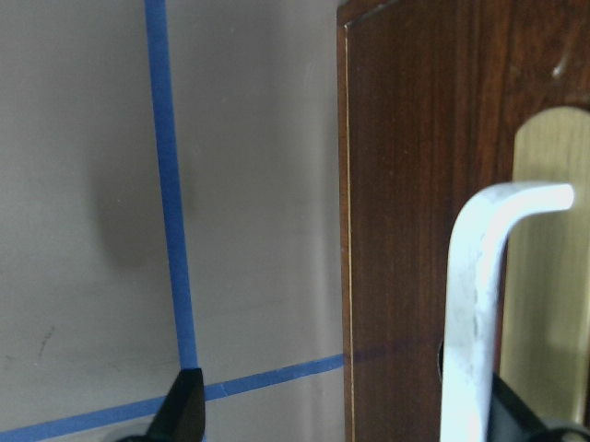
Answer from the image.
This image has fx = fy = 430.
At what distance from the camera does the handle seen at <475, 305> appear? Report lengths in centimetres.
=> The camera is 11.8 centimetres from the handle seen at <475, 305>.
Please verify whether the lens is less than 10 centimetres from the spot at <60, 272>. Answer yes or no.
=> No.
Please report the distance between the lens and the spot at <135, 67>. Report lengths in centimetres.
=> I'd estimate 21.5 centimetres.
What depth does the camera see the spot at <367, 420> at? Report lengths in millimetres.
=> It's roughly 267 millimetres from the lens.
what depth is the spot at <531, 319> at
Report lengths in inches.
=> 5.4 inches.
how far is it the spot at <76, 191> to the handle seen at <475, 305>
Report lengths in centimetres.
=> Straight line: 19.1 centimetres.
